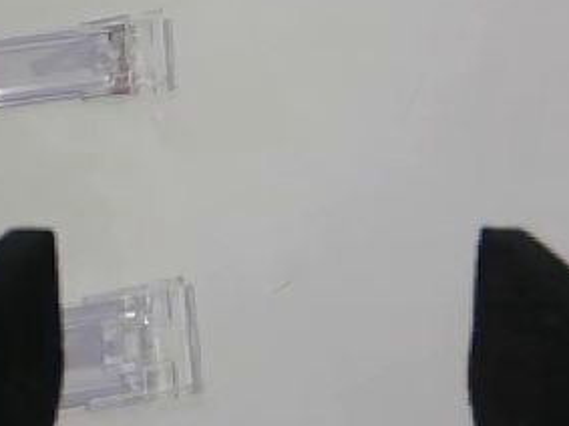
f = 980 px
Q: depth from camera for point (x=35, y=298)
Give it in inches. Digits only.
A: 4.4
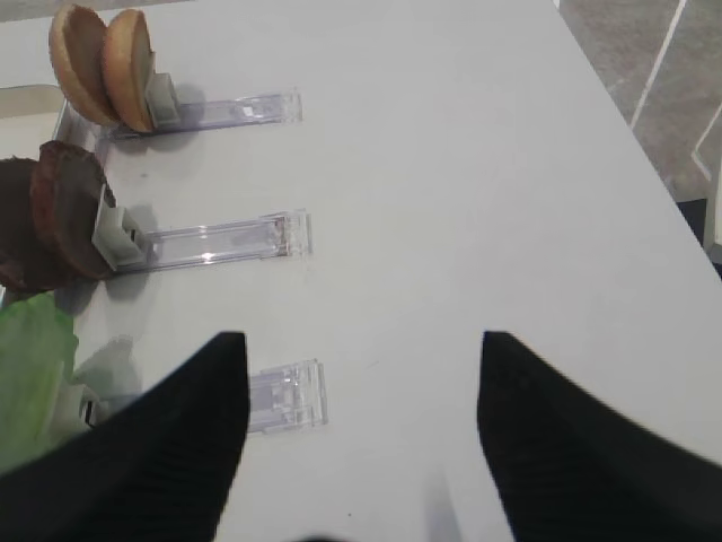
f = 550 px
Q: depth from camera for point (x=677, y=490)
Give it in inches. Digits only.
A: 2.4
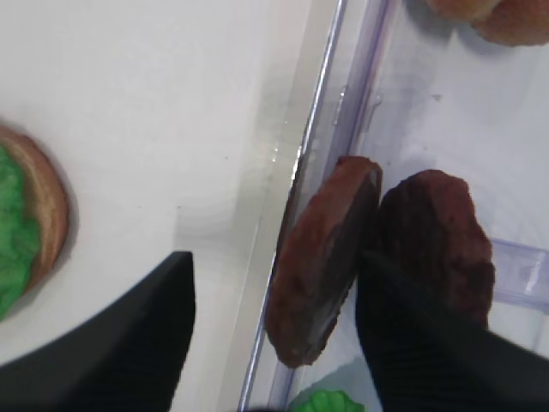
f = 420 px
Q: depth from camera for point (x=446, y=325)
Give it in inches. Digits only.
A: 3.1
